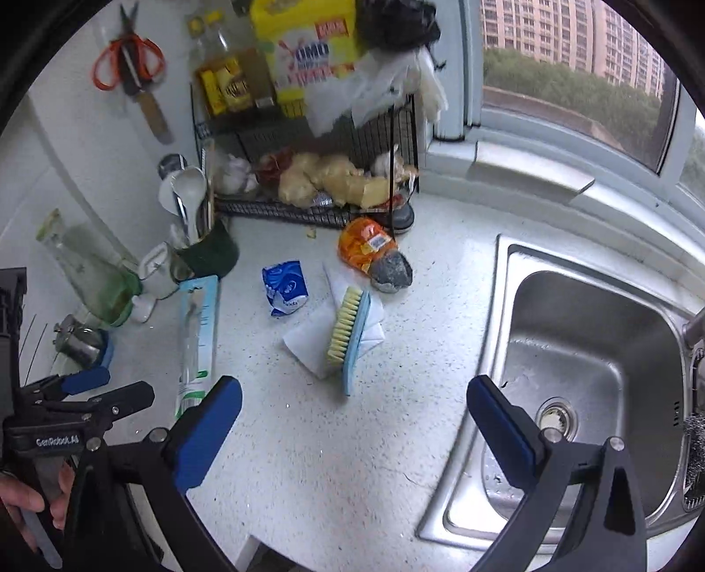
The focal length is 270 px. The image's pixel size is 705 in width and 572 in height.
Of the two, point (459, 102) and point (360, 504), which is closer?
point (360, 504)

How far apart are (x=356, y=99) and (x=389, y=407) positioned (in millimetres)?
319

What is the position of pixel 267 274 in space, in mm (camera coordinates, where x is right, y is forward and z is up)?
(-120, 344, 35)

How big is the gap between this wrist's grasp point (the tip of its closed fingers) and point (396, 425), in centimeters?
14.6

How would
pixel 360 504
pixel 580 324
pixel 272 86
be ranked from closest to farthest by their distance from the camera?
1. pixel 360 504
2. pixel 272 86
3. pixel 580 324

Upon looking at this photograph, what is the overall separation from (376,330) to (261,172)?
0.325 metres

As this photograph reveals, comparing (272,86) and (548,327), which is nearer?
(272,86)

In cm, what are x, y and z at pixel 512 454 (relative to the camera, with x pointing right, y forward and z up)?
(5.2, 6.7, -5.2)

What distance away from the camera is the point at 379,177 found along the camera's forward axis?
12.81 inches

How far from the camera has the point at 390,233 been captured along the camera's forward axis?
0.344 m

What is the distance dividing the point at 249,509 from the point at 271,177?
460 millimetres

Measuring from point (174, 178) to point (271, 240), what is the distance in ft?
0.645

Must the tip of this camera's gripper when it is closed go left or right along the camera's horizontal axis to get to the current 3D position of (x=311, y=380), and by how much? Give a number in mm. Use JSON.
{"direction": "left", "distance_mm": 50}

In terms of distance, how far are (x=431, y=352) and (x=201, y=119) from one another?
1.726ft

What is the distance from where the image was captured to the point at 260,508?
0.204 m

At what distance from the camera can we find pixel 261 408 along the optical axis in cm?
26.8

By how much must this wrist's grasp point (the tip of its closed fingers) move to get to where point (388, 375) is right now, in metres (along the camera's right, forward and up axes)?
(0.033, 0.141, -0.042)

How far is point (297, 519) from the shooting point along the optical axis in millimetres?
196

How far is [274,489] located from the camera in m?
0.216

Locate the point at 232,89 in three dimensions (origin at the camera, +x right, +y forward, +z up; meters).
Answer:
(-0.191, 0.282, 0.326)

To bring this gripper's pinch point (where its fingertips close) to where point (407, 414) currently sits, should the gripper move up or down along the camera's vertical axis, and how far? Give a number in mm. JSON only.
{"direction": "down", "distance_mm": 77}

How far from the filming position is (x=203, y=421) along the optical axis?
0.074 m

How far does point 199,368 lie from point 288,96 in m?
0.369

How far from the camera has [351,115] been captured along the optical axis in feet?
0.763

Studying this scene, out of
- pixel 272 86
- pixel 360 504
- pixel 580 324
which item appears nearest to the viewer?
pixel 360 504

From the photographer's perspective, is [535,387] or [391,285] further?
[535,387]

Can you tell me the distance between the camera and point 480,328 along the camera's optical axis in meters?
0.281
